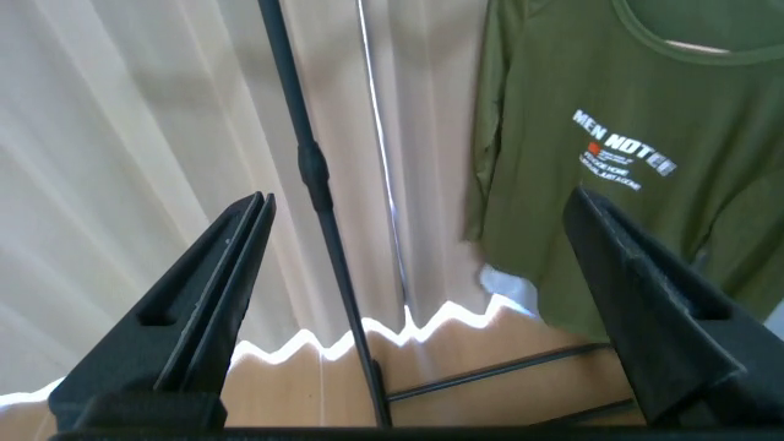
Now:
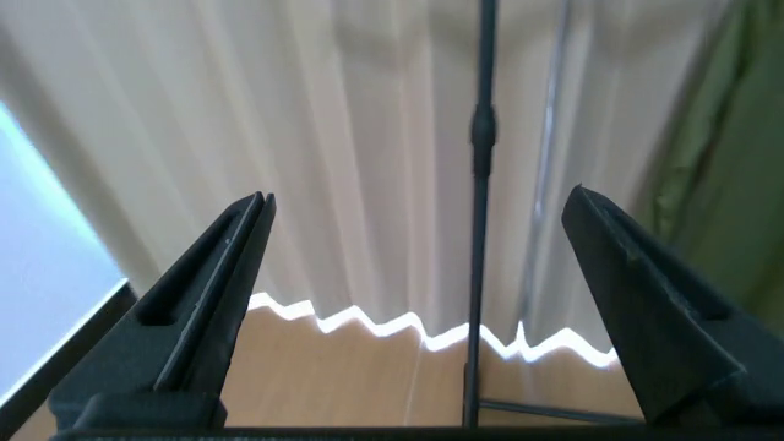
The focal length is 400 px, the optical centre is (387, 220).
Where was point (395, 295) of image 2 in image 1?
[281, 318]
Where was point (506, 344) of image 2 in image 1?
[398, 332]
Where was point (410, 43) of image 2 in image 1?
[223, 77]
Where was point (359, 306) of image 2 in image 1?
[248, 340]
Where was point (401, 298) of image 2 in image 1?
[288, 318]
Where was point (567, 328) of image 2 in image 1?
[449, 302]
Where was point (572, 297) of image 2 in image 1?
[442, 275]
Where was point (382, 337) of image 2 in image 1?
[280, 363]
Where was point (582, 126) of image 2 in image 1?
[410, 129]
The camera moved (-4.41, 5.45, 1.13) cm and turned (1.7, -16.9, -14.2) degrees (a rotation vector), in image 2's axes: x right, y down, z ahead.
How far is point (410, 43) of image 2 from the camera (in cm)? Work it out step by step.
Same point in image 1: (223, 77)
Lens distortion: small
Corrected for the turn = (223, 77) rotated by (-1.7, 16.9, 14.2) degrees = (384, 79)
Shift in y = 79 - 43 = 36 px
Pixels from centre = 79 - 220 = -141 px
Depth = (focal length * move down - pixels from centre * move ahead) / shift = (400 * 5.45 - (-141) * 1.13) / 36 = (2180 - (-159.33)) / 36 = 2339.33 / 36 = 65.0 cm
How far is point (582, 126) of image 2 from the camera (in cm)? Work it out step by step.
Same point in image 1: (410, 129)
Lens distortion: small
Corrected for the turn = (410, 129) rotated by (-1.7, 16.9, 14.2) degrees = (555, 160)
Shift in y = 160 - 126 = 34 px
Pixels from centre = 160 - 220 = -60 px
Depth = (focal length * move down - pixels from centre * move ahead) / shift = (400 * 5.45 - (-60) * 1.13) / 34 = (2180 - (-67.8)) / 34 = 2247.8 / 34 = 66.1 cm
